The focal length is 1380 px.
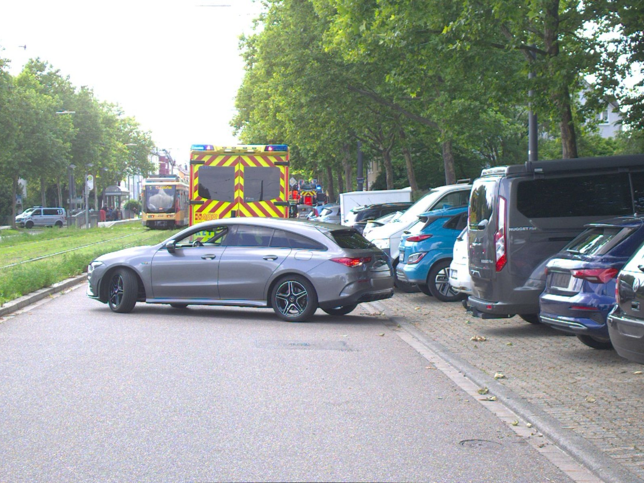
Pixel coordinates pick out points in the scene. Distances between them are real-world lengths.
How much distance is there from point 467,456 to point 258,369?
15.6ft

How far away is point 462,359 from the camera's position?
1445 cm

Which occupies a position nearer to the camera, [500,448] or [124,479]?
[124,479]

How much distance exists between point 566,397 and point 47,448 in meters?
4.40

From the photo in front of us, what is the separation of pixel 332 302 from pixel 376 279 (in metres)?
0.69

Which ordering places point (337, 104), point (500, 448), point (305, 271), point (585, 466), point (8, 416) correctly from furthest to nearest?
point (337, 104) → point (305, 271) → point (8, 416) → point (500, 448) → point (585, 466)

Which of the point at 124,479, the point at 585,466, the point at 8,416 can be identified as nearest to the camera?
the point at 124,479

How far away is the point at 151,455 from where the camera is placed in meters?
8.67

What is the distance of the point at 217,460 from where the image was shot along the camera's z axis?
8.54 metres

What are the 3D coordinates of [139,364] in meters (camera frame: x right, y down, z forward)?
(-1.81, 1.20, 13.60)

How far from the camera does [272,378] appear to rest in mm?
12707

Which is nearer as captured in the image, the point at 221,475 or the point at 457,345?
the point at 221,475

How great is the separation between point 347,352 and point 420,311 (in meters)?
5.80

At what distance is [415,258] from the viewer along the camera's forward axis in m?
23.1

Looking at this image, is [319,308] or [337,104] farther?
[337,104]

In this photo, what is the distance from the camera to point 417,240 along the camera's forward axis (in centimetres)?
2302

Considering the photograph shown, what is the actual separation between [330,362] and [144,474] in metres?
6.12

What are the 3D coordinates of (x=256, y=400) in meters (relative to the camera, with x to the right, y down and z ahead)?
(-0.53, 1.29, 11.21)

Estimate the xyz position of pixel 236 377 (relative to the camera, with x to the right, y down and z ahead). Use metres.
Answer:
(-0.79, 1.25, 12.69)

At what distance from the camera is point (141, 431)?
377 inches

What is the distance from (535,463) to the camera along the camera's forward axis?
28.6 feet

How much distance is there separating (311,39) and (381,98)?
4.54 m

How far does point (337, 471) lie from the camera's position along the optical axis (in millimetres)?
8265
